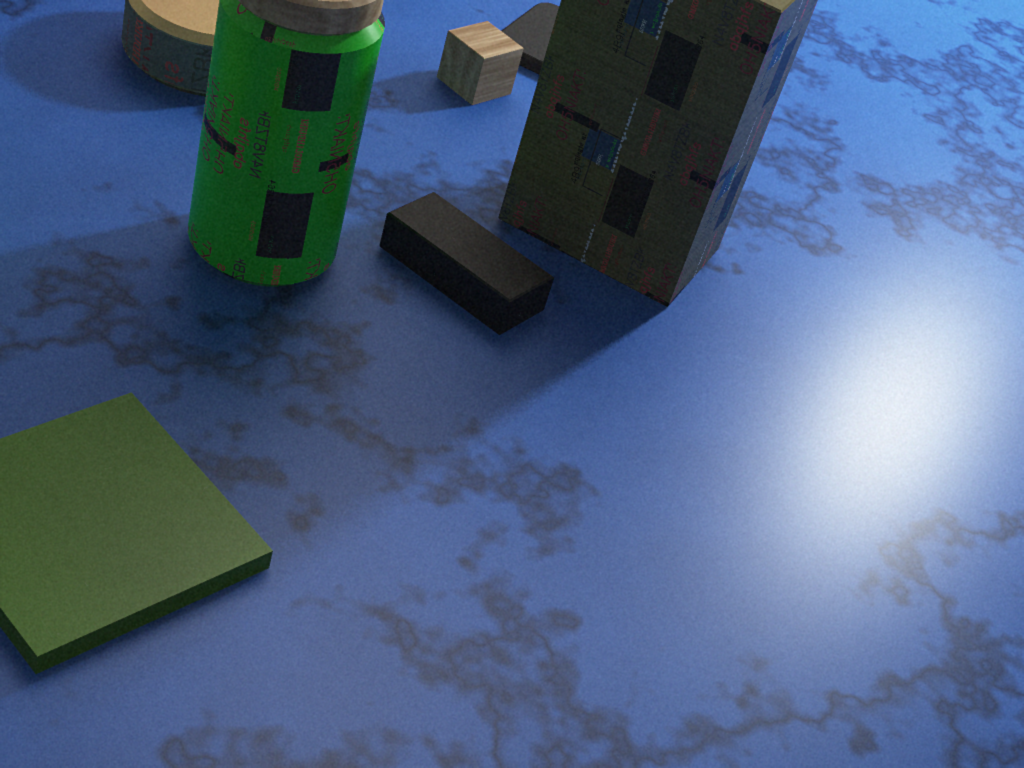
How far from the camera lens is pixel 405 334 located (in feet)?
2.33

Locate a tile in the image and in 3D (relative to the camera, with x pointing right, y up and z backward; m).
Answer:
(108, 531), at (-0.141, -0.052, -0.574)

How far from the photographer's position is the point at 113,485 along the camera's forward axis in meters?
0.59

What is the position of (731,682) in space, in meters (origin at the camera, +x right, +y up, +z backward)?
(0.081, -0.110, -0.603)

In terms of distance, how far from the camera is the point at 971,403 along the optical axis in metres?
0.77

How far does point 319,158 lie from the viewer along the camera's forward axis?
2.185 ft

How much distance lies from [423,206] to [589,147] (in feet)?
0.26

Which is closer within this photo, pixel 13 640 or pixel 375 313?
pixel 13 640

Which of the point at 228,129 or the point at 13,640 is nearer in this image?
the point at 13,640

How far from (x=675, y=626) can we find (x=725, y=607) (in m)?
0.03

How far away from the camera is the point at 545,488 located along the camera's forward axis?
657mm

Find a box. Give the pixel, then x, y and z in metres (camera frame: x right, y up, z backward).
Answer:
(466,262), at (-0.020, 0.054, -0.723)

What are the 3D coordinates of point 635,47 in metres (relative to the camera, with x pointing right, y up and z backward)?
(0.053, 0.145, -0.709)

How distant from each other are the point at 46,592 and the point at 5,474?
0.06 meters

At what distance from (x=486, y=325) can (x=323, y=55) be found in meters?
0.15

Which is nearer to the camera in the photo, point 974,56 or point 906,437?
point 906,437

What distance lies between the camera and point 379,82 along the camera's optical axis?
0.86 m

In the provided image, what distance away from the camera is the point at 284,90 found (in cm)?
64.0

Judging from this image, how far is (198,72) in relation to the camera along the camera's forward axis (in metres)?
0.80
